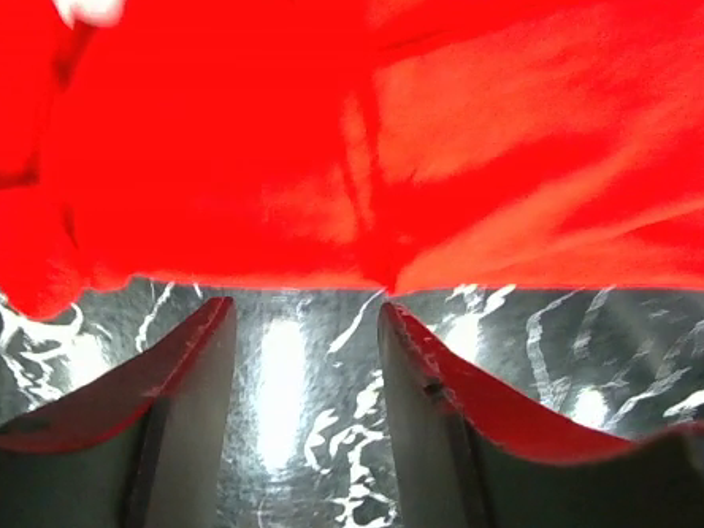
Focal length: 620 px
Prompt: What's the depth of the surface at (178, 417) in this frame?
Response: The depth is 9.5 centimetres.

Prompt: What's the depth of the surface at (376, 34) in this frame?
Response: The depth is 15.9 centimetres.

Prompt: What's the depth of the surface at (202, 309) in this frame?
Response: The depth is 13.8 centimetres.

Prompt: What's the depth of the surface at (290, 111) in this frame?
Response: The depth is 16.7 centimetres.

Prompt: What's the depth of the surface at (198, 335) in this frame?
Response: The depth is 11.8 centimetres.

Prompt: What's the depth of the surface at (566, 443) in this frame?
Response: The depth is 7.2 centimetres.

